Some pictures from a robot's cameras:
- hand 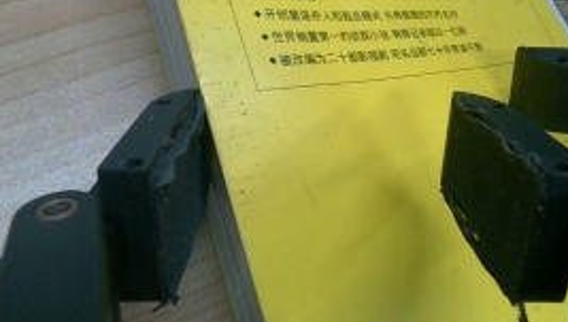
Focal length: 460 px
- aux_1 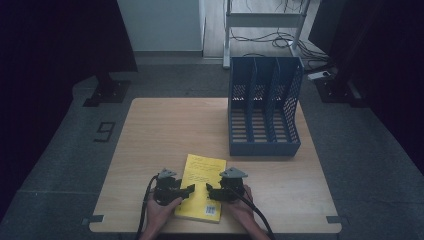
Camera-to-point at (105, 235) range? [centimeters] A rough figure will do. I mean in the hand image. Approximately 7 centimetres
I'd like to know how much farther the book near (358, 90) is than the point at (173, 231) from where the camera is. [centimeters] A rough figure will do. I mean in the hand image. Approximately 4 centimetres
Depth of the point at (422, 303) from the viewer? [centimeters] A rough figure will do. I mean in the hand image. Approximately 9 centimetres
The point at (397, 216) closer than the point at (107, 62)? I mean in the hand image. Yes
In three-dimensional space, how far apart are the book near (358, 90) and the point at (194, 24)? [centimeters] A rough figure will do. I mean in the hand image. Approximately 4 centimetres
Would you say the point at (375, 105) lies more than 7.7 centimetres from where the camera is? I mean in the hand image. Yes
